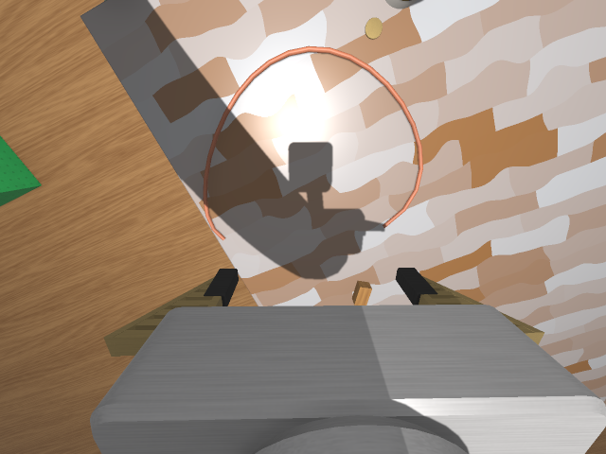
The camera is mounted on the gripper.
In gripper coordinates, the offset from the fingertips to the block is 3.4 inches to the right, 6.1 inches down and 7.3 inches forward.
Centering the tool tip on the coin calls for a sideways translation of 2.8 inches to the right.
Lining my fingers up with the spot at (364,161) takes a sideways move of 3.0 inches to the right.
